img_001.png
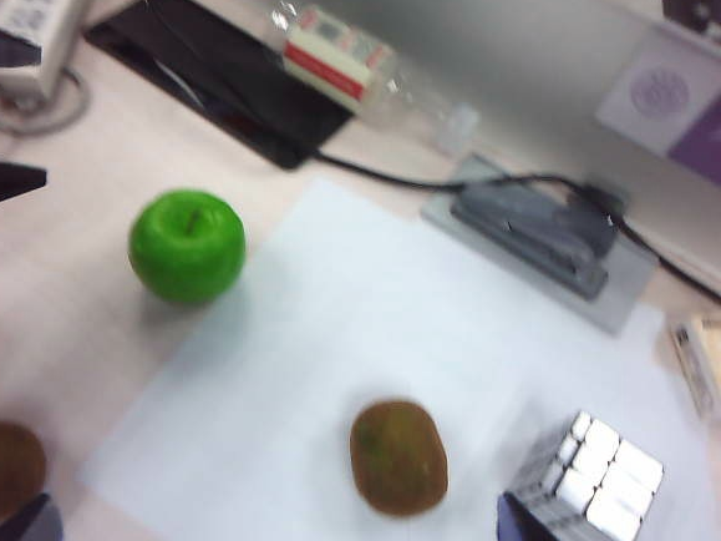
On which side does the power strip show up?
left
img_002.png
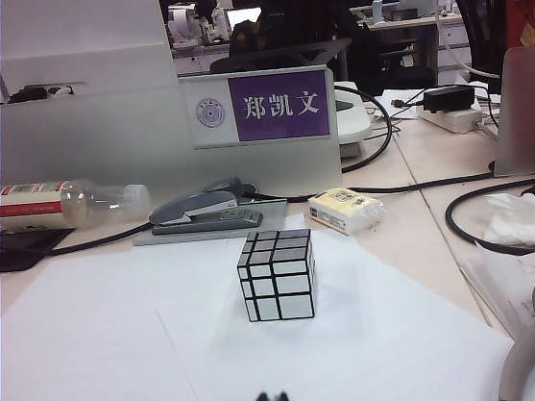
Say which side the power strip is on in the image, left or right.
right
